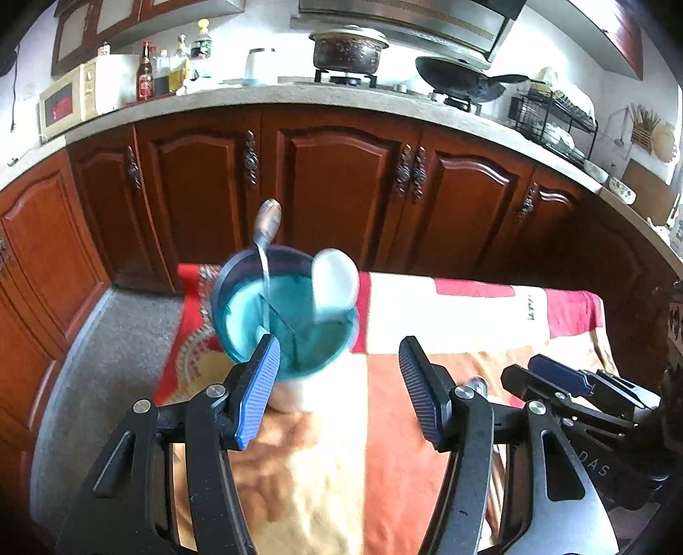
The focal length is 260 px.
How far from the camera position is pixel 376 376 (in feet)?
0.990

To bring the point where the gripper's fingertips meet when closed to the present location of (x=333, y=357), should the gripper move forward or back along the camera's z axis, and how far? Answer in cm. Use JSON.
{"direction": "forward", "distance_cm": 6.1}

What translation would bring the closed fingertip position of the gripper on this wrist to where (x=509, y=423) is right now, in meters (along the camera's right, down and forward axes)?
(0.054, 0.010, -0.070)

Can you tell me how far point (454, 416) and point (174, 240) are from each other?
0.924m

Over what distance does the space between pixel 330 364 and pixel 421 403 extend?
0.111 m

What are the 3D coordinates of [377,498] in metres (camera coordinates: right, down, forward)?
(0.039, 0.216, 0.191)

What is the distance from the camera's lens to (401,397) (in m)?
0.283

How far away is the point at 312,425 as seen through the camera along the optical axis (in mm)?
249

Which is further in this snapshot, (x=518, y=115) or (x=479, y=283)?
(x=518, y=115)

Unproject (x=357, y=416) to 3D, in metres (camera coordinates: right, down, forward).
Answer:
(0.021, 0.151, 0.262)

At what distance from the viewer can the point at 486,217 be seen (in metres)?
0.715

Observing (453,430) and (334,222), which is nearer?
(453,430)

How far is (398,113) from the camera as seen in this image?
20.65 inches

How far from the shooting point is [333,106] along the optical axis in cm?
52.2

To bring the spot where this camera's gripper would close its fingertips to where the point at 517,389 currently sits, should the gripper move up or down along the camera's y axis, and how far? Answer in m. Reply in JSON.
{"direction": "down", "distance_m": 0.035}

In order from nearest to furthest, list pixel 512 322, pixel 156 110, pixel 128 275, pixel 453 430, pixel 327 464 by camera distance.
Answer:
pixel 453 430 < pixel 327 464 < pixel 512 322 < pixel 156 110 < pixel 128 275

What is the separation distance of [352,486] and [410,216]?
67.8 cm

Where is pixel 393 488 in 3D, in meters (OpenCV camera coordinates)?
(0.056, 0.211, 0.199)

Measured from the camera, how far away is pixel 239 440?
0.062 metres

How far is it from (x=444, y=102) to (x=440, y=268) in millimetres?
605

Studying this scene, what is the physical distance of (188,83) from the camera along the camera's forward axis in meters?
0.529

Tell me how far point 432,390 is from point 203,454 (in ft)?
0.233

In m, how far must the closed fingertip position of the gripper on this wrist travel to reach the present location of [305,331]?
0.106

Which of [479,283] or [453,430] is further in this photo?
[479,283]

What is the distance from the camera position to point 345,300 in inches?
8.88

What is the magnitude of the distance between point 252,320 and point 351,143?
523mm

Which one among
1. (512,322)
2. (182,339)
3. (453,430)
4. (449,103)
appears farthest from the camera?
(449,103)
